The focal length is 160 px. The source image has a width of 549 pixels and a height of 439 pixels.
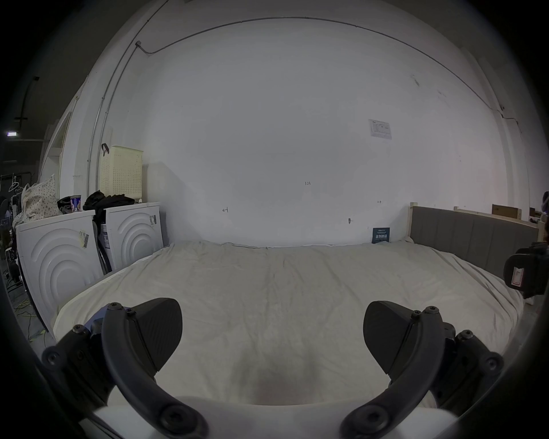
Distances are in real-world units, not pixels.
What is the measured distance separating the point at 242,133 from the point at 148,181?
3.401 feet

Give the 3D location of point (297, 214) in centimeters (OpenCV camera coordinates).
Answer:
(17.0, -4.7, 120.8)

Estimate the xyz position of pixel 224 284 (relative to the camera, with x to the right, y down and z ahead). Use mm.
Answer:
(-204, 257, 606)

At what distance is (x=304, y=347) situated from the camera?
308mm

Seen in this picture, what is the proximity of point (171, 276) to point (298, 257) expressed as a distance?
676mm

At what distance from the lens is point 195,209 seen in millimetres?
1265

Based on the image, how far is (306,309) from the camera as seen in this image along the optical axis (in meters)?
0.455

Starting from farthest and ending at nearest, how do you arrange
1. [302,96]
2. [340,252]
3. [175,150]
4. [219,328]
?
1. [175,150]
2. [302,96]
3. [340,252]
4. [219,328]

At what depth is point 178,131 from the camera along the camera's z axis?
3.856ft

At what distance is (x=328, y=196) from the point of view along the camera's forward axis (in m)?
1.178

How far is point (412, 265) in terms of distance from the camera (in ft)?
2.130

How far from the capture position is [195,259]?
0.831 metres

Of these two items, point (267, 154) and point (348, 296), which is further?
point (267, 154)

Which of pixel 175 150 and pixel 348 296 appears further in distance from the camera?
pixel 175 150

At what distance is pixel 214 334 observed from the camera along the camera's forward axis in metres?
0.342

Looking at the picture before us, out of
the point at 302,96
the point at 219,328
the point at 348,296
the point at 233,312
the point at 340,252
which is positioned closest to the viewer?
the point at 219,328

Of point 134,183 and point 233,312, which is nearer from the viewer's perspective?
point 233,312

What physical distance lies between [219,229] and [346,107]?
1.470 meters

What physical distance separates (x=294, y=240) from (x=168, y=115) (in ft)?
5.523

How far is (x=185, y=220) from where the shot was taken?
1.286m

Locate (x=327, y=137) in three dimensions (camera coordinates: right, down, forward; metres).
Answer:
(0.410, -0.646, 1.114)

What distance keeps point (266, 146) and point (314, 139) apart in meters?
0.373

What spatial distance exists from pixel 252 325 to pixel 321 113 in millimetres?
1412
